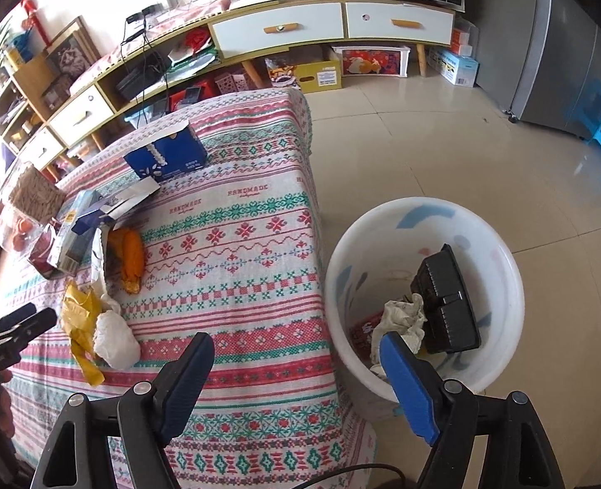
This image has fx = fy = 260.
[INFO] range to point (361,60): 88.0 centimetres.
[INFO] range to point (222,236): 22.6 centimetres.
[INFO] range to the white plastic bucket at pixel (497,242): 19.1 centimetres.
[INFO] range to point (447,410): 5.8 centimetres.
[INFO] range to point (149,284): 21.4 centimetres.
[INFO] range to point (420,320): 23.4 centimetres.
